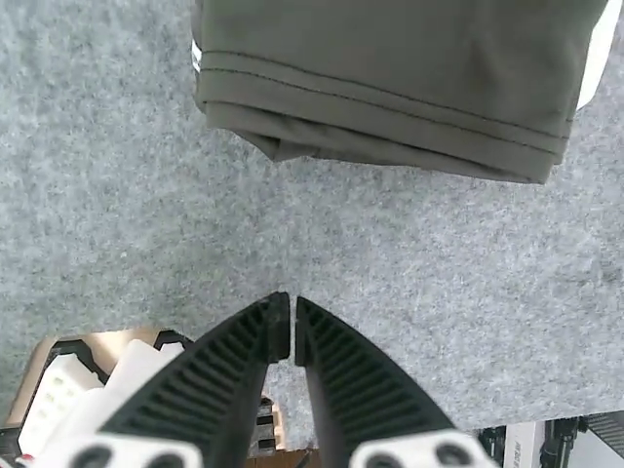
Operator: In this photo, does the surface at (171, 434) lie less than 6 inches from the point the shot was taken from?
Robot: Yes
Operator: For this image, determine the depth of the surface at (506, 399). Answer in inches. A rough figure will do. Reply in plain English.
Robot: The surface at (506, 399) has a depth from the camera of 11 inches.
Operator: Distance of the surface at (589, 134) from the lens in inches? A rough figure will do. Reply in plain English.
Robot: From the look of it, the surface at (589, 134) is 10 inches from the camera.
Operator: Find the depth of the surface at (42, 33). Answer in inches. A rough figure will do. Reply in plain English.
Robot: The distance between the lens and the surface at (42, 33) is 8 inches.
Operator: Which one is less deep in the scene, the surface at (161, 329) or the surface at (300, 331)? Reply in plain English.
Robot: Of the surface at (161, 329) and the surface at (300, 331), nearest the camera position is the surface at (300, 331).
